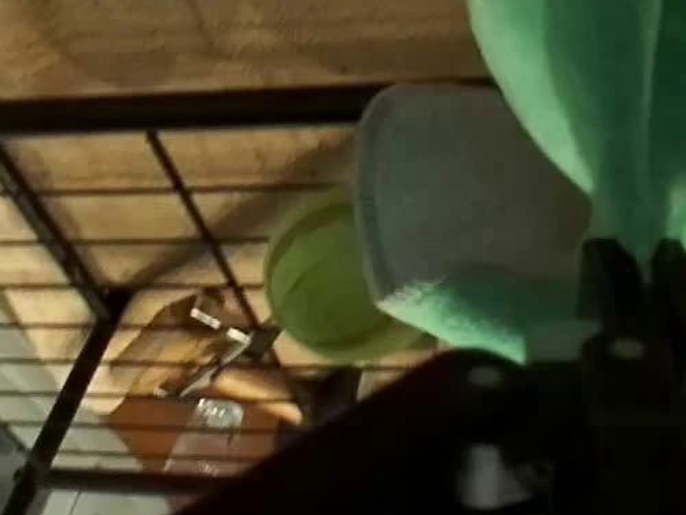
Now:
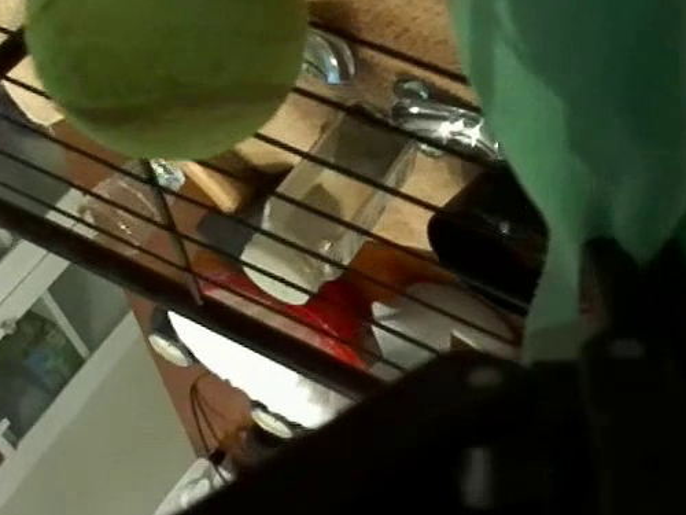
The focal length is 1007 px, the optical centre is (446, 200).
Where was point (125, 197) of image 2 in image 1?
[203, 446]
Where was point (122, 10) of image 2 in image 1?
[346, 271]
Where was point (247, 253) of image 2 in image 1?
hidden
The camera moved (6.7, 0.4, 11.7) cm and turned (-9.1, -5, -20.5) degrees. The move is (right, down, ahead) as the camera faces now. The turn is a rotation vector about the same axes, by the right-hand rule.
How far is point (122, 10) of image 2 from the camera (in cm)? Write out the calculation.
In image 1: (346, 271)
Lens distortion: small
Without the rotation = (346, 271) rotated by (9.1, 5, 20.5) degrees = (442, 90)
Disparity in x = 442 - 122 = 320 px
Pixels from centre = 442 - 446 = -4 px
Depth = (focal length * move right - pixels from centre * move ahead) / disparity = (1007 * 6.7 - (-4) * 11.7) / 320 = (6746.9 - (-46.8)) / 320 = 6793.7 / 320 = 21.2 cm
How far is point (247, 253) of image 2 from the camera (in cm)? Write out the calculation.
In image 1: hidden, so can't triangulate
Estimated depth: about 49.3 cm
